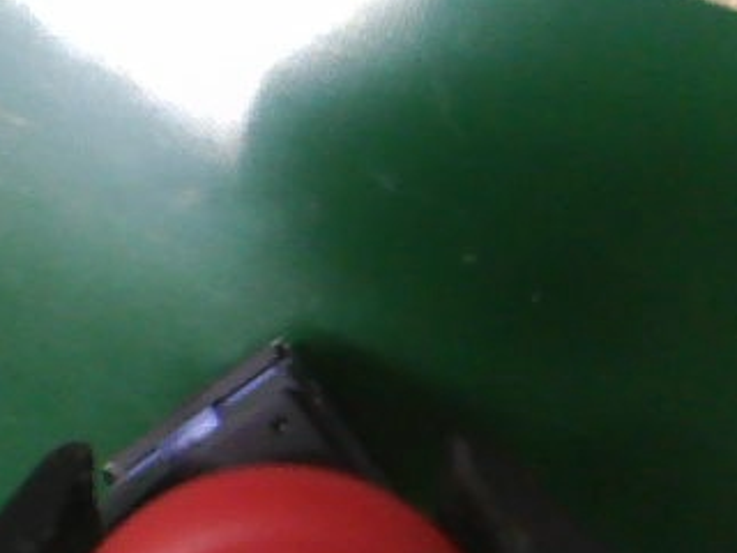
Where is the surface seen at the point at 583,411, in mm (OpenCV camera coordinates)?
(32, 20, 173)

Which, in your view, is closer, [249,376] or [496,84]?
[249,376]

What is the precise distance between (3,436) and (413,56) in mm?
85

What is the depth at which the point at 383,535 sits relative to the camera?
0.301 feet

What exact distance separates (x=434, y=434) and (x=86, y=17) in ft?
0.267

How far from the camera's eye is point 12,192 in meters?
0.168

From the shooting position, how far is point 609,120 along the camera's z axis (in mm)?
167

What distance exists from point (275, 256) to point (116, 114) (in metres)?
0.032

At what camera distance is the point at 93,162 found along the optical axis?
168mm

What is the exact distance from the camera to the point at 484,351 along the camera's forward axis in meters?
0.172

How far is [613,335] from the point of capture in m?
0.171

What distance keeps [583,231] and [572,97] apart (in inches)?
0.77

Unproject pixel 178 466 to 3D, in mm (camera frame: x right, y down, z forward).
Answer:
(-18, 18, 109)

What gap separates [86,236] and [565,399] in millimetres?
76

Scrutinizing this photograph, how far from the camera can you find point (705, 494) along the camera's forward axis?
0.174m

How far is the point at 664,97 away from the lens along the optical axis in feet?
0.547

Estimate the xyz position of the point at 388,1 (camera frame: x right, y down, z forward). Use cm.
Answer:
(0.3, -4.0, 16.5)

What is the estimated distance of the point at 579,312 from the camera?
0.171m

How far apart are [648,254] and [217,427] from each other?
0.269 ft

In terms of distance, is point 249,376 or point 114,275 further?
point 114,275
